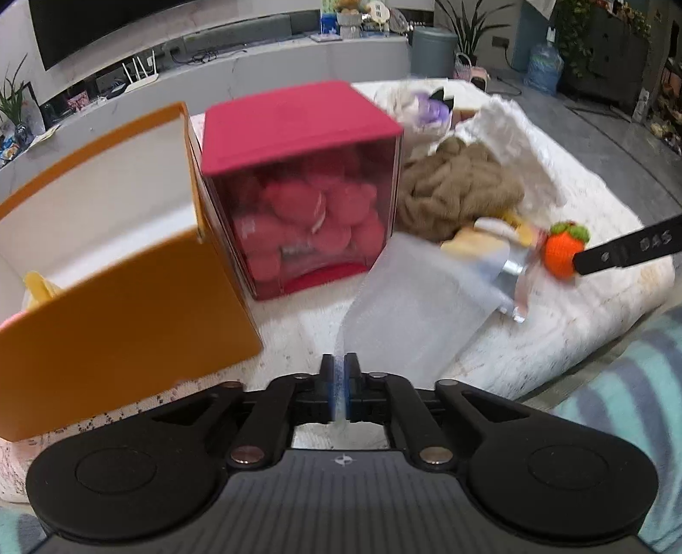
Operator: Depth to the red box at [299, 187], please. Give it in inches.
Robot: Around 7.8 inches.
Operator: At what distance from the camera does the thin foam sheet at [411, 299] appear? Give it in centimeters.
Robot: Looks like 22.2 centimeters.
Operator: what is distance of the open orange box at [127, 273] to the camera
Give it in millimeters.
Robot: It's about 129 millimeters away.
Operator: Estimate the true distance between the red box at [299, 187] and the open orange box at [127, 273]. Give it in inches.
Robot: roughly 4.5 inches
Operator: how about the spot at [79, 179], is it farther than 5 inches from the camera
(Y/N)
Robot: Y
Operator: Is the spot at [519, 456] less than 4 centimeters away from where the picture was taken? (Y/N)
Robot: N
